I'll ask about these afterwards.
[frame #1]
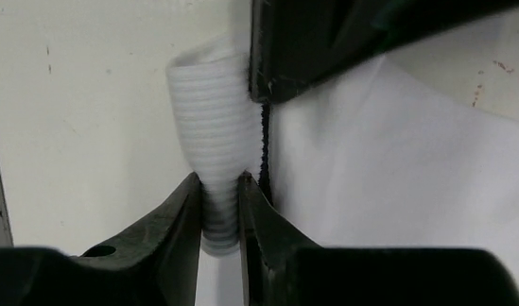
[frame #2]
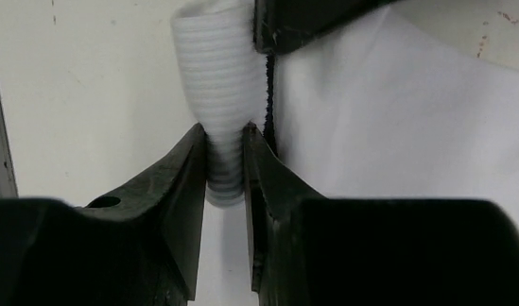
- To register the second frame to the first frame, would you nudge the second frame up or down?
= down
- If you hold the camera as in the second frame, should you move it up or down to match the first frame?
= up
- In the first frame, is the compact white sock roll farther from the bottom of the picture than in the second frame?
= no
